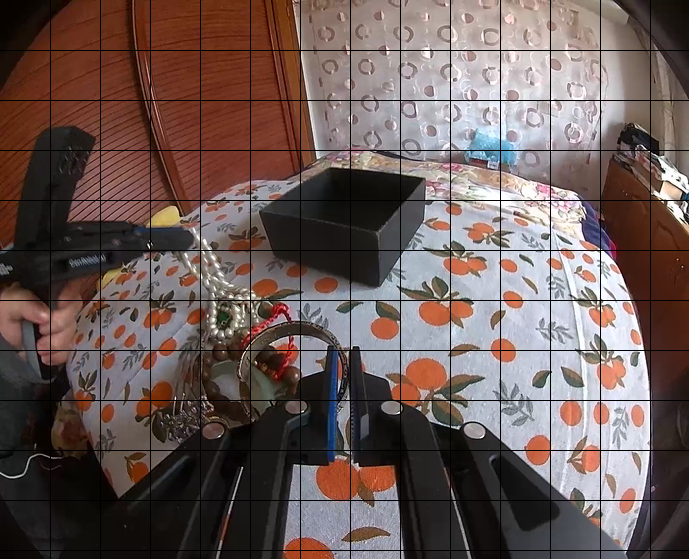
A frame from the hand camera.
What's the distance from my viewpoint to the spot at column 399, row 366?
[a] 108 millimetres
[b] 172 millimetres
[b] 172 millimetres

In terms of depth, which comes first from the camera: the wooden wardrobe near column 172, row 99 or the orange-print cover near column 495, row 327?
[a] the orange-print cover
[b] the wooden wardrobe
[a] the orange-print cover

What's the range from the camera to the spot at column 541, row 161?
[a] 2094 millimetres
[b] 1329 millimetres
[b] 1329 millimetres

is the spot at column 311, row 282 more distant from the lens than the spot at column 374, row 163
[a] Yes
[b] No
[b] No

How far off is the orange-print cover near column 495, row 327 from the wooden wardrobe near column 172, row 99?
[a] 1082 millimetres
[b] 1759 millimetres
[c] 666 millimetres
[a] 1082 millimetres

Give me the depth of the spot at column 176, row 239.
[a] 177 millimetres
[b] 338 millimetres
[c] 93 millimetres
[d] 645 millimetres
[a] 177 millimetres

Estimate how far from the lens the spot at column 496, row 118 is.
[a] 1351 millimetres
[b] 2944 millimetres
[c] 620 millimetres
[a] 1351 millimetres

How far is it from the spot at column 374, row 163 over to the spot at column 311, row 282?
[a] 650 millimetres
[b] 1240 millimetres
[b] 1240 millimetres

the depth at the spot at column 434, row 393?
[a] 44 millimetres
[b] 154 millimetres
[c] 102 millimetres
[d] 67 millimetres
[b] 154 millimetres

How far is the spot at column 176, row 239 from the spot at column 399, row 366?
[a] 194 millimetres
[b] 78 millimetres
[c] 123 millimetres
[a] 194 millimetres

